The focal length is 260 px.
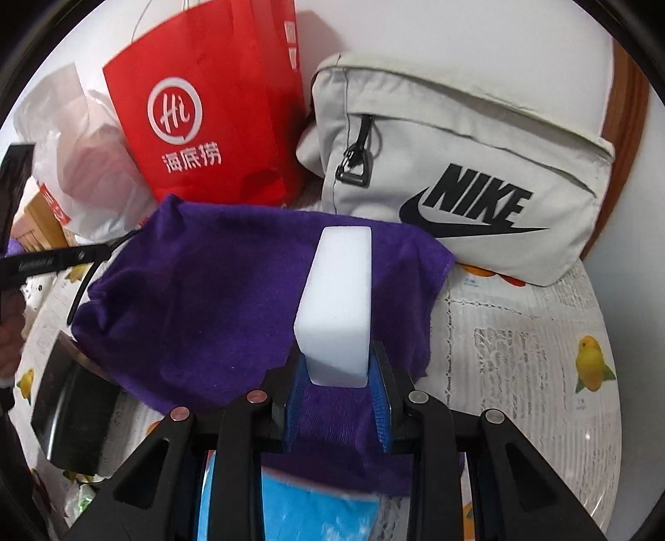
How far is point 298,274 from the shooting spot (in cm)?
23.6

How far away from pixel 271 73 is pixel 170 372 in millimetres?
292

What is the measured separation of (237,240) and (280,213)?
0.062m

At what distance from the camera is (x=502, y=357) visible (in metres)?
0.177

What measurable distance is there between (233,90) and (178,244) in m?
0.194

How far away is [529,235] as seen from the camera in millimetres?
181

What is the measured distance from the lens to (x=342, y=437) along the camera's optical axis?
0.485 feet

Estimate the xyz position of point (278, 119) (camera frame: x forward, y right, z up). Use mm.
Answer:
(221, -61, 169)

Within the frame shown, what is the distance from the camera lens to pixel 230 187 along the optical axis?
10.62 inches

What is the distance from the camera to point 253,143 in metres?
0.227

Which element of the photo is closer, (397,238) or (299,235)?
(397,238)

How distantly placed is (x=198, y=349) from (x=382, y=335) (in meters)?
0.151

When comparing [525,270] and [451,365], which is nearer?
[451,365]

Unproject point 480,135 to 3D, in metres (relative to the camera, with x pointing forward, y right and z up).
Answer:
(0.158, 0.115, 0.119)

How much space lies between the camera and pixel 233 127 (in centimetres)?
21.1

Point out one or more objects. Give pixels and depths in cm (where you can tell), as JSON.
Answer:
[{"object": "blue box", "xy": [291, 507]}, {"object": "white sponge block", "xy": [338, 299], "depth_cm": 10.7}, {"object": "light grey Nike pouch", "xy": [457, 167], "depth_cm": 17.2}]

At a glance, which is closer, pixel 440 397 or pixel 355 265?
pixel 355 265

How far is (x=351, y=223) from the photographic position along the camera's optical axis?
0.231 m
